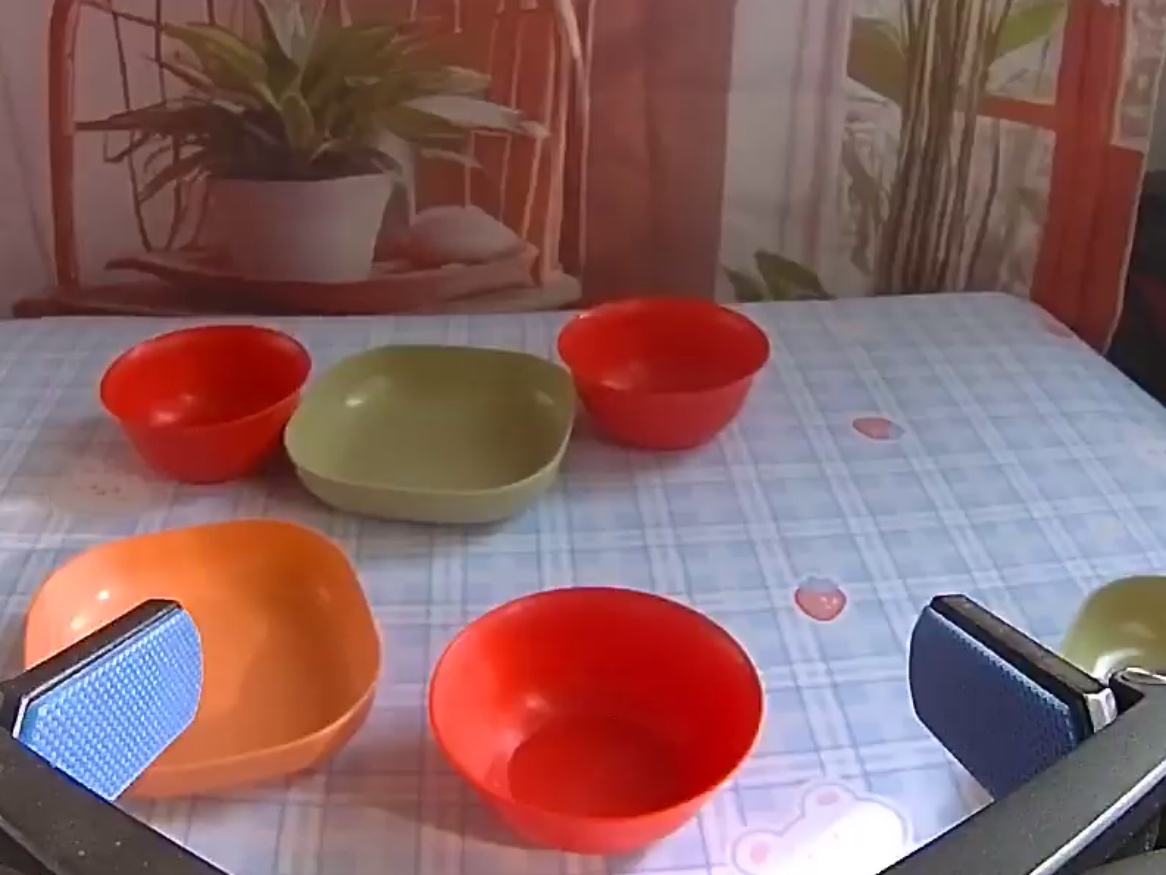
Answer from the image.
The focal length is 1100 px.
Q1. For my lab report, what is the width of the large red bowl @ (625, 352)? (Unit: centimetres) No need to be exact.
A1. Roughly 11 cm.

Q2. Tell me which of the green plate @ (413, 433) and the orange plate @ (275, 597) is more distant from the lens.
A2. The green plate is deeper.

